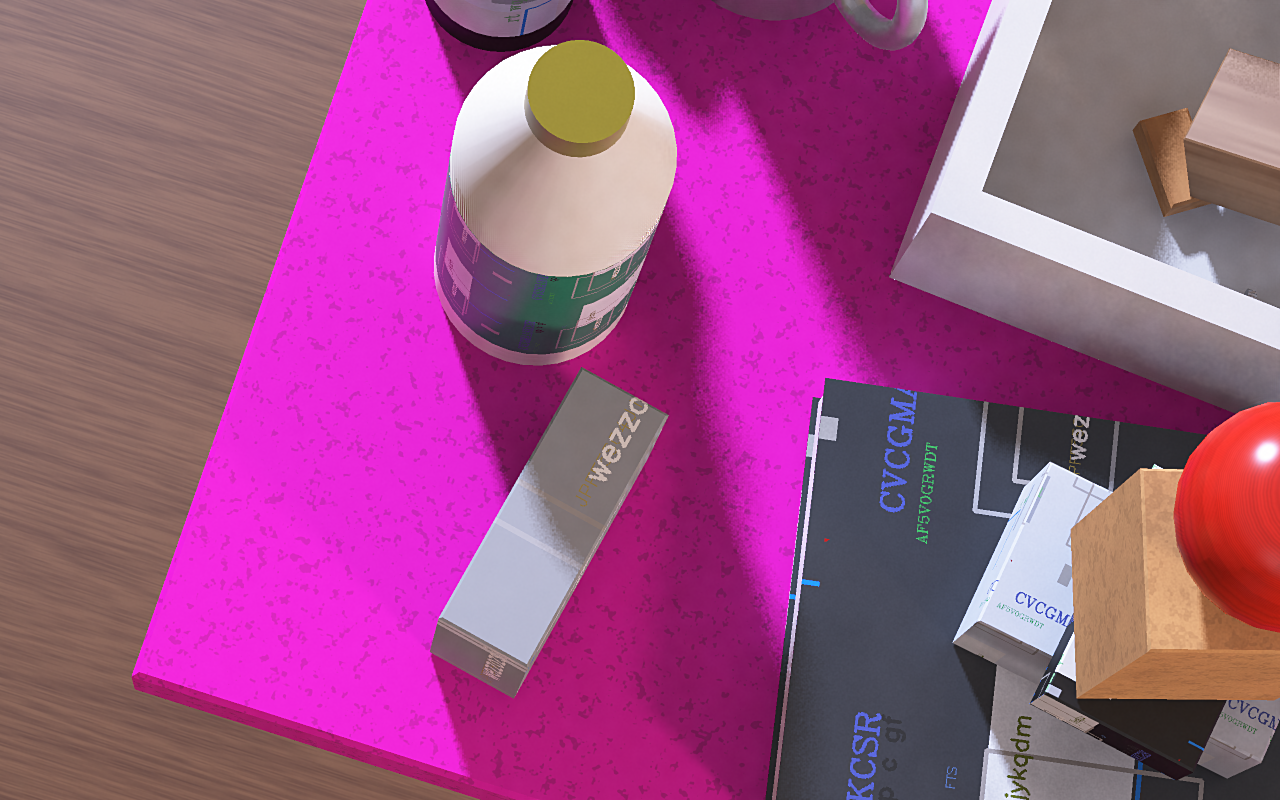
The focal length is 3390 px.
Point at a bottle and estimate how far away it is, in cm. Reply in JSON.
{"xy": [551, 201], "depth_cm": 96.4}
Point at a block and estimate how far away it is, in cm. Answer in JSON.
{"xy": [1167, 160], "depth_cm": 112.6}
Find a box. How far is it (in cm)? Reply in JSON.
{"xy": [547, 532], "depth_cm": 102.5}
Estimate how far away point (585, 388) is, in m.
1.037
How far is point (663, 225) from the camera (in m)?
1.118
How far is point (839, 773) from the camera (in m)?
1.054
